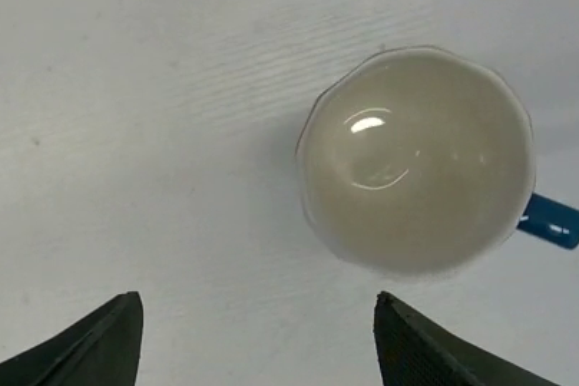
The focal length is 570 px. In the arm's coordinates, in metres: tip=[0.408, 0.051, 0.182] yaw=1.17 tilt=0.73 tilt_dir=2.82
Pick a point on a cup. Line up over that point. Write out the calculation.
Cup: pixel (414, 152)
Spot straight below the gripper: (279, 209)
Offset right in the image ≈ 0.074 m
Offset up in the image ≈ 0.031 m
Image right, in the arm's axes = (cos(yaw), sin(yaw)) = (cos(1.17), sin(1.17)) = (0.390, 0.921)
Image up, in the arm's axes = (-sin(yaw), cos(yaw)) = (-0.921, 0.390)
Move = offset right × image right + offset up × image up = 0.074 × (0.390, 0.921) + 0.031 × (-0.921, 0.390) = (0.000, 0.080) m
Target = tip + move = (0.408, 0.051) + (0.000, 0.080) = (0.408, 0.131) m
Distance to move = √(0.000² + 0.080²) = 0.080 m
Lined up before the move (within 0.02 m)? 0.080 ≥ 0.02, so no
